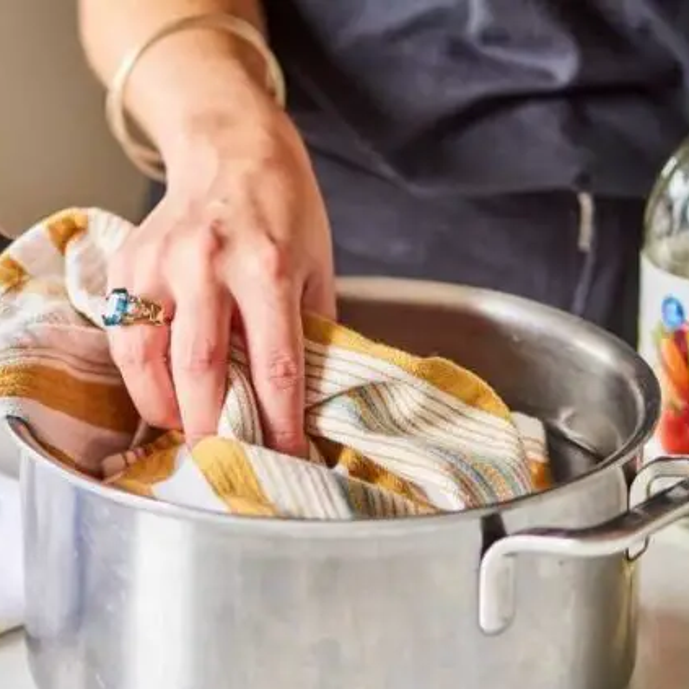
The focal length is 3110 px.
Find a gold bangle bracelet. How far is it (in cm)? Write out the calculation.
Position in the image: (134, 57)
Edge pixels: (113, 131), (256, 28)
Apparent span = sqrt((256 - 113)^2 + (131 - 28)^2) = 176 px
True span ≈ 7.1 cm
Distance from the camera = focal length * true span / apparent span = 3110 * 7.1 / 176 = 125.5 cm
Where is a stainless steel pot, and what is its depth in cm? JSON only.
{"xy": [337, 595], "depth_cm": 99.9}
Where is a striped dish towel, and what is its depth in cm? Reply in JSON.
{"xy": [106, 438], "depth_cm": 112.6}
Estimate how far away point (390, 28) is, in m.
1.315
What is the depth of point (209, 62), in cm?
121.6
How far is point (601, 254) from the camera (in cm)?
137.0
